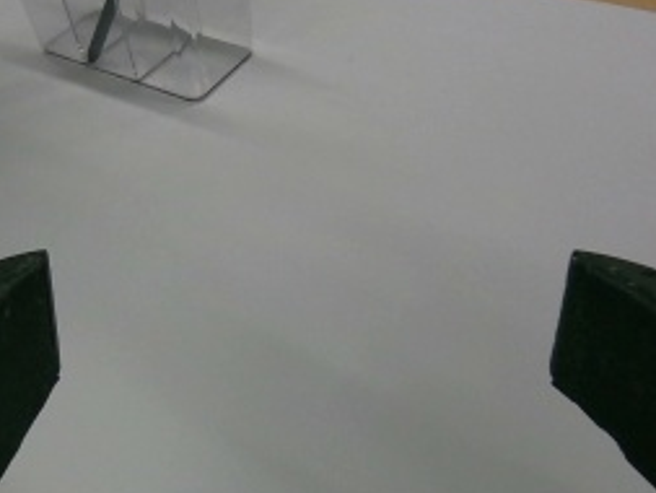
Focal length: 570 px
Seen from the camera, the surface at (276, 434) lies at a depth of 18.5 centimetres.
The surface at (263, 138) has a depth from the camera of 28.0 centimetres.
Looking through the camera, the surface at (346, 81) is about 31.2 centimetres away.
The surface at (403, 66) and the surface at (509, 180) differ in depth, and the closer of them is the surface at (509, 180).
Along the camera's viewing axis, the surface at (413, 437) is 18.6 centimetres out.
The image puts the surface at (63, 37) at a depth of 31.1 centimetres.
